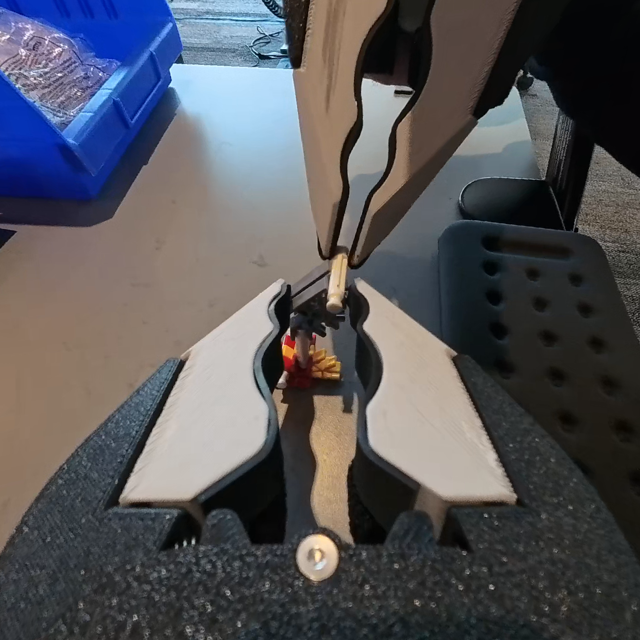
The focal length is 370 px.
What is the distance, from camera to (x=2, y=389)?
200 mm

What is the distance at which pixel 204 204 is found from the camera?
27.9 cm

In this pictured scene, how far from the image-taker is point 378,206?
0.130 m

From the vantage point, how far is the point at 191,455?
0.070 metres

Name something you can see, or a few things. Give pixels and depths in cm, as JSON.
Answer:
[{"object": "black perforated panel", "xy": [550, 359], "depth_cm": 17.7}, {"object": "blue bin", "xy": [30, 123], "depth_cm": 22.4}, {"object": "tabletop", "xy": [77, 335], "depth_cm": 21.8}]

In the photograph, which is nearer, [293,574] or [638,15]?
[293,574]

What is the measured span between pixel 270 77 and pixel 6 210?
0.896 feet

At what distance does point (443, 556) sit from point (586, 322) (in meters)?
0.187

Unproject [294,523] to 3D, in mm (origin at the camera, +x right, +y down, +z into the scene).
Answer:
(-11, 90, 160)

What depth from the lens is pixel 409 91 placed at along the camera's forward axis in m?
0.359

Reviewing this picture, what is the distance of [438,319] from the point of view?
21.6 centimetres

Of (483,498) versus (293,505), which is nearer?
(483,498)

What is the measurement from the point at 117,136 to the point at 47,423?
0.688 ft

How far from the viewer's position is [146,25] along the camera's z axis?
1.138ft

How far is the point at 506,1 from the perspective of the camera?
0.109 metres

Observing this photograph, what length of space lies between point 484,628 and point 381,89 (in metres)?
0.417

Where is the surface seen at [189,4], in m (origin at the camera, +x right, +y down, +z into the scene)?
(-0.866, -2.107, 2.491)

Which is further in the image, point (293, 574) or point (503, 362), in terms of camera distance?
point (503, 362)
